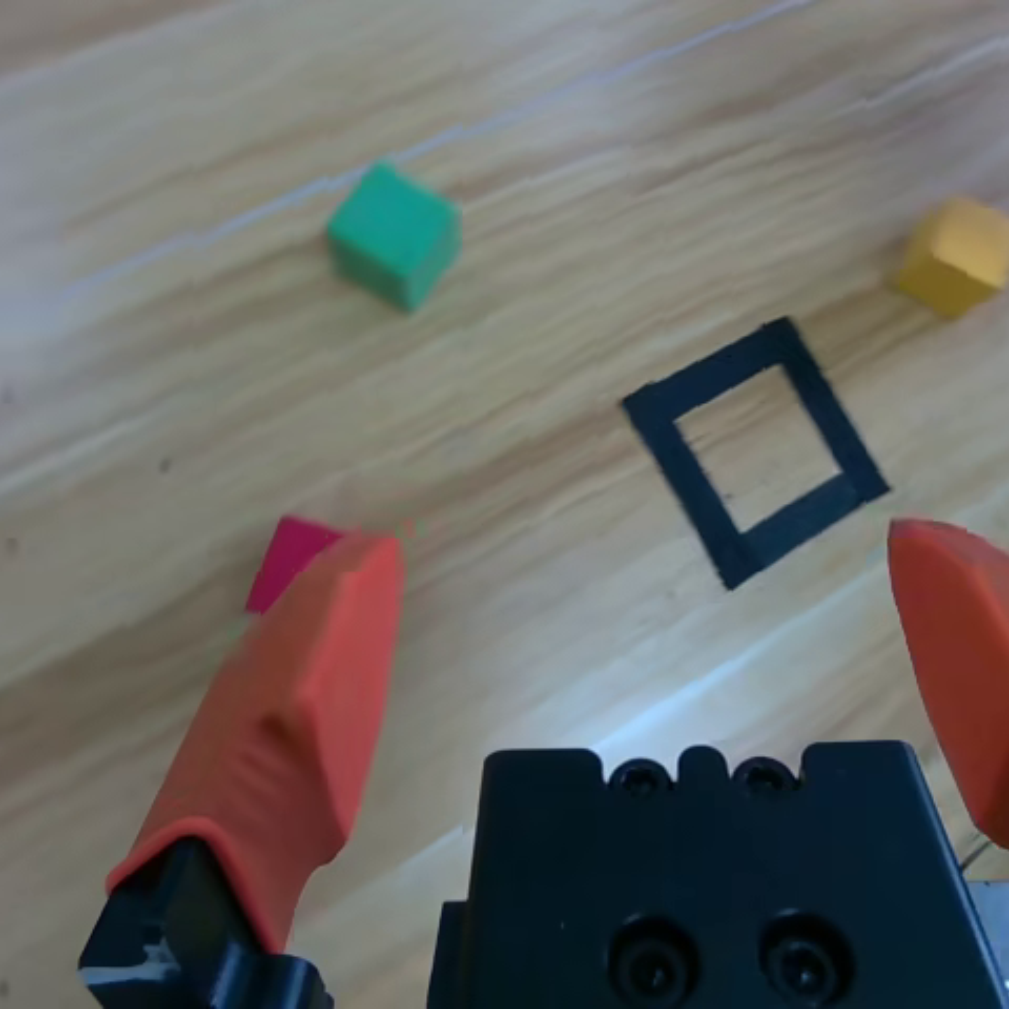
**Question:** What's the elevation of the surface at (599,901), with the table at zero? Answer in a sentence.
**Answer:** Its height is 0.294 m.

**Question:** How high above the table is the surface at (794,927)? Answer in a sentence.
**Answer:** It's 0.297 m up.

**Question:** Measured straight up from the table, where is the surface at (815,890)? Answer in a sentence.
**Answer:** Its height is 0.297 m.

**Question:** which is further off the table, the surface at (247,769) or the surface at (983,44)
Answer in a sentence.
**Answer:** It's the surface at (247,769).

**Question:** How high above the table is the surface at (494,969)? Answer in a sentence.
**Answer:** Its height is 0.297 m.

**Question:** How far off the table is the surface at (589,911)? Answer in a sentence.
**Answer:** It's 0.294 m up.

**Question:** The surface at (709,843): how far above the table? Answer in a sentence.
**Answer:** Its height is 0.292 m.

